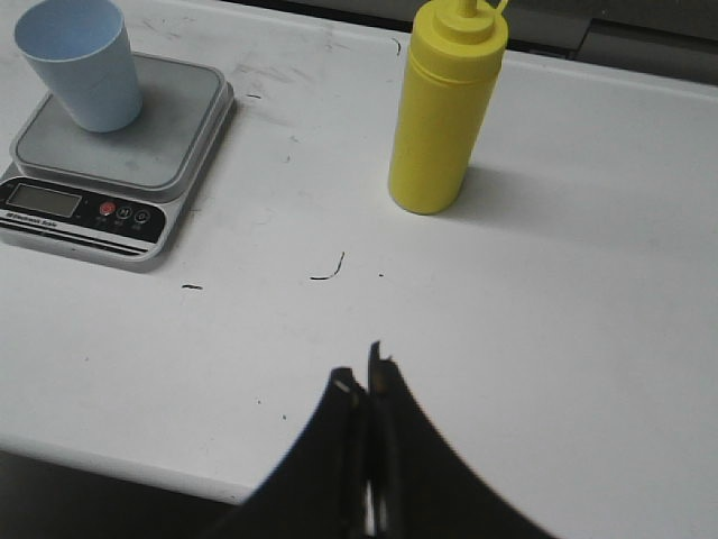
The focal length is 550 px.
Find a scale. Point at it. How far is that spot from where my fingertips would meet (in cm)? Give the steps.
Where the fingertips would meet: pixel (369, 408), depth ≈ 11.7 cm
Scale: pixel (95, 197), depth ≈ 43.8 cm
Forward = object depth − fingertip depth = 43.8 − 11.7 = 32.1 cm
Right of the fingertips ≈ -20.8 cm
Down from the fingertips ≈ -7.9 cm
Total distance = √(forward² + right² + down²) = √(32.1² + (-20.8)² + (-7.9)²) = 39.1 cm
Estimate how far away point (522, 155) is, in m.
0.515
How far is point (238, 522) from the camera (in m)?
0.064
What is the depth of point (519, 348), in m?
0.414
